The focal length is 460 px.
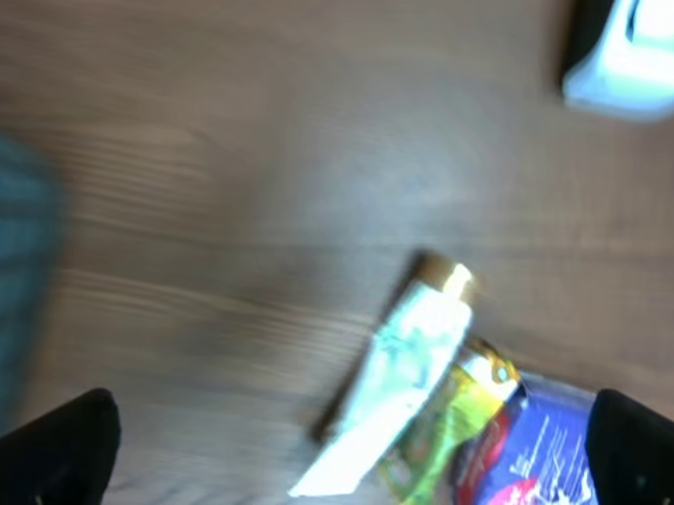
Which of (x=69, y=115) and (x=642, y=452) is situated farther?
(x=69, y=115)

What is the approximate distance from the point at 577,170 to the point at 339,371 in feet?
0.868

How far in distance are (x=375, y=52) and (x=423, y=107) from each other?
5.8 cm

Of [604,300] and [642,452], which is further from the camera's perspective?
[604,300]

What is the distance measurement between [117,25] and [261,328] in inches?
10.25

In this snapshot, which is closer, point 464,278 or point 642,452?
point 642,452

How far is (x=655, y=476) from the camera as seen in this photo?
0.227 ft

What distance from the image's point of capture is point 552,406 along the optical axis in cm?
33.9

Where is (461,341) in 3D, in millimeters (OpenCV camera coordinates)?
(100, 72, 365)

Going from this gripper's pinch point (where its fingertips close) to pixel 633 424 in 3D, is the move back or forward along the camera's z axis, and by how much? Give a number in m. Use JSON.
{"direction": "back", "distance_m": 0.019}

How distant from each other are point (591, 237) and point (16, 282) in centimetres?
47.0

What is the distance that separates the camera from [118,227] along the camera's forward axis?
1.179ft

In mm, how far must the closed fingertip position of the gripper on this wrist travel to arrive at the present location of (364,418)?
263

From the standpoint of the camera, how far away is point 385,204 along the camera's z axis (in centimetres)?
37.4

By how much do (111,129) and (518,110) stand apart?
32.8 cm

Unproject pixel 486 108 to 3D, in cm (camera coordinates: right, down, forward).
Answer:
(12.4, -11.9, 37.5)

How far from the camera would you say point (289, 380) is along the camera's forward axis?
37.7cm

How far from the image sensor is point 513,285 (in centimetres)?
38.6

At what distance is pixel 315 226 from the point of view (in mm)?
370

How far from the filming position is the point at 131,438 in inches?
14.61

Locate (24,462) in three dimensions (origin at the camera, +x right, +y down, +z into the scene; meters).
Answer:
(-0.047, 0.032, 0.069)

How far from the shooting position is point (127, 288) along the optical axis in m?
0.363

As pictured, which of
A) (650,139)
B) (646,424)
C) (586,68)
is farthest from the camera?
(650,139)

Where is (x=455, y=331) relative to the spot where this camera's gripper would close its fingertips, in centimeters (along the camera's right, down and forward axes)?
(8.8, 2.5, 24.3)

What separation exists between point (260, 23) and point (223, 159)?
0.110m

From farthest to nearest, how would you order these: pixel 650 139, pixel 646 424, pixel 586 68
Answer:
1. pixel 650 139
2. pixel 586 68
3. pixel 646 424

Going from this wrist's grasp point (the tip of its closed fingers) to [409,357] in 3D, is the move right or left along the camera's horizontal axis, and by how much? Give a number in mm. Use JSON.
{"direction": "right", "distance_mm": 54}
